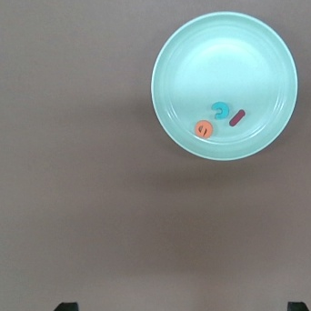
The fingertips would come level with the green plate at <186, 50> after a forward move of 329 mm.
